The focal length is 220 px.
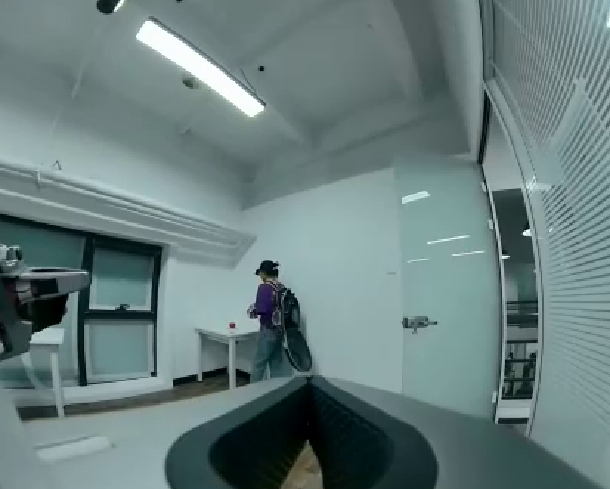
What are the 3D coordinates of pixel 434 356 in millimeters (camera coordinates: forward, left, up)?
(1276, -898, -756)

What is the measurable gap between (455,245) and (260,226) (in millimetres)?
2373

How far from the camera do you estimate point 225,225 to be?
2.71m

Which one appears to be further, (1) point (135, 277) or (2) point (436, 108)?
(1) point (135, 277)

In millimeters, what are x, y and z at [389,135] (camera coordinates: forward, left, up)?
(2301, -925, 1235)

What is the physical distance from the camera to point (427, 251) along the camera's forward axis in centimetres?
144.5

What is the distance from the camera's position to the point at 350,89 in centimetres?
220.5

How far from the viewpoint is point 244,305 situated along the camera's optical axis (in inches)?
116.50

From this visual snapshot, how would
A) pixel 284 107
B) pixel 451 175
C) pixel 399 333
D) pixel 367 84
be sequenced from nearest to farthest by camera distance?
1. pixel 451 175
2. pixel 399 333
3. pixel 367 84
4. pixel 284 107

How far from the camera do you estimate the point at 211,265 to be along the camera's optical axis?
2964mm

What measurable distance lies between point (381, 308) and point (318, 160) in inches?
75.58

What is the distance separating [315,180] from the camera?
271.6 cm

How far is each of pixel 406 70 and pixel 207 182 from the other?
2704 millimetres

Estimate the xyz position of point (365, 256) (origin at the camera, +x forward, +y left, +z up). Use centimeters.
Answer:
(216.0, -60.1, -11.2)

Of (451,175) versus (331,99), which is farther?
(331,99)

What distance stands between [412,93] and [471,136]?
0.89m

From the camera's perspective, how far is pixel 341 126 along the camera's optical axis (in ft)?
8.73

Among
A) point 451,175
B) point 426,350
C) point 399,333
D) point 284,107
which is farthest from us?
point 284,107

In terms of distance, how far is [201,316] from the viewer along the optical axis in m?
2.74

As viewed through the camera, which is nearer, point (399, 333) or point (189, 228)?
point (399, 333)

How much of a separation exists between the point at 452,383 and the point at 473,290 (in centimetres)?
70.9

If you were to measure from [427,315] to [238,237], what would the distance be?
8.172 feet

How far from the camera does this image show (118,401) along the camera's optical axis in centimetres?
165.5
